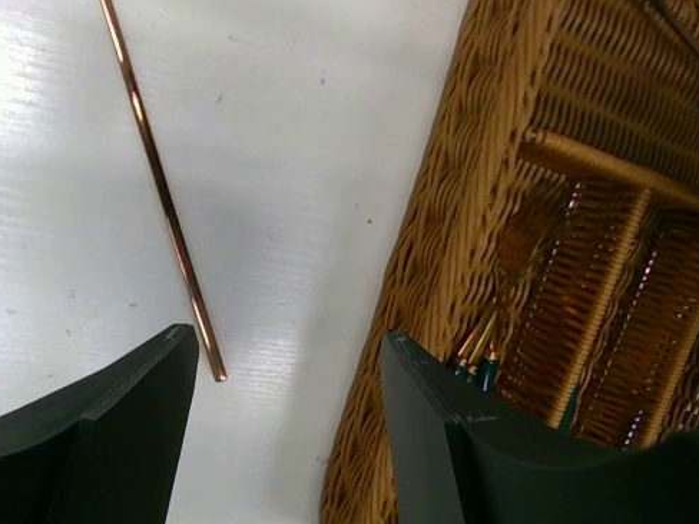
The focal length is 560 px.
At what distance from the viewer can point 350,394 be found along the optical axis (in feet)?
1.057

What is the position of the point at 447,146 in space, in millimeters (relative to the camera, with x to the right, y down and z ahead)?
(48, -57, 285)

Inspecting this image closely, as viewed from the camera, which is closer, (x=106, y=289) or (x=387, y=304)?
(x=106, y=289)

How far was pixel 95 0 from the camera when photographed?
0.218m

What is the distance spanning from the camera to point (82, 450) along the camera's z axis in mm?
74

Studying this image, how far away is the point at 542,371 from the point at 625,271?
4.16 inches

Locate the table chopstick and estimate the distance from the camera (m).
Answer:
(165, 198), 0.249 m

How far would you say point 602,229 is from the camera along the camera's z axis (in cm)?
31.5

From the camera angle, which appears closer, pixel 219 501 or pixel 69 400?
pixel 69 400

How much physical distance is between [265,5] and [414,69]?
0.081 metres

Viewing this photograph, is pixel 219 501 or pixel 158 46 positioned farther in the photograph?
pixel 219 501

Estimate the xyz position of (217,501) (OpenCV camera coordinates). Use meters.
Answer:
(-0.074, 0.135, 0.307)

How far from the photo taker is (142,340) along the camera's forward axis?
263 mm

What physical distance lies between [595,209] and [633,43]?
9.8cm

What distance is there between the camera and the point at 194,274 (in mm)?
265

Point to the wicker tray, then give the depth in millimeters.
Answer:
[449,215], 266 millimeters

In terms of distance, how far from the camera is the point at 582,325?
310mm

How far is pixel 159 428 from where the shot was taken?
113mm

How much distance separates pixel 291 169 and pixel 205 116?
0.048 metres
